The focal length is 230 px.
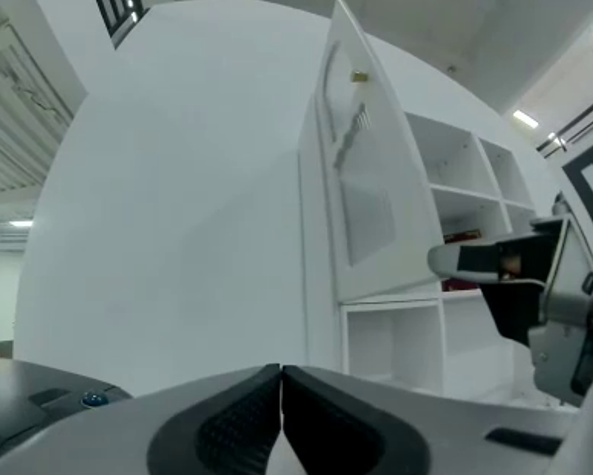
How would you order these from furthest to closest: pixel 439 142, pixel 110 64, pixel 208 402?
pixel 110 64, pixel 439 142, pixel 208 402

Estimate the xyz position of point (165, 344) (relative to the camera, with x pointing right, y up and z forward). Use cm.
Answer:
(-40.4, -33.2, 61.1)

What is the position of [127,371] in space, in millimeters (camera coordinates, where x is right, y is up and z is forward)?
(-529, -423, 553)

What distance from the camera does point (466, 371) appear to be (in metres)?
0.734

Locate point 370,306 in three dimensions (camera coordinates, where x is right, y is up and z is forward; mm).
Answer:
(169, -154, 499)

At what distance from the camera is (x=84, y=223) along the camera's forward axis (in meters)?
0.684

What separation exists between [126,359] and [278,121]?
3.636 ft

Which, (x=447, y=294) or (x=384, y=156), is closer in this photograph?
(x=384, y=156)

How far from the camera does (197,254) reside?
72.7cm

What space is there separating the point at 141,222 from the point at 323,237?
2.105 feet

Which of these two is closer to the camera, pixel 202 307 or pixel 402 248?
pixel 402 248

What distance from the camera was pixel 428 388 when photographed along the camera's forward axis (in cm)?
51.4

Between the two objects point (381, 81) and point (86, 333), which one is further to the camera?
point (86, 333)

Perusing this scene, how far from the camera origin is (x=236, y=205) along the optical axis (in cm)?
81.2

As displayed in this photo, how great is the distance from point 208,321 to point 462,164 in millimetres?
1188

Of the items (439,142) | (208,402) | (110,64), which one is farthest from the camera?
(110,64)

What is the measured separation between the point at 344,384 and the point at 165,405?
6.9cm

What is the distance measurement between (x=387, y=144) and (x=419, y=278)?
0.178 metres

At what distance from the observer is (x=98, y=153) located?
794mm

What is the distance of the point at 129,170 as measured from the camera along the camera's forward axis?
2.588ft

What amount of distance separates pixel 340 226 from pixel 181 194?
60.3 centimetres

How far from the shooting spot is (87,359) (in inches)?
20.98

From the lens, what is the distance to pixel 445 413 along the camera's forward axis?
5.6cm
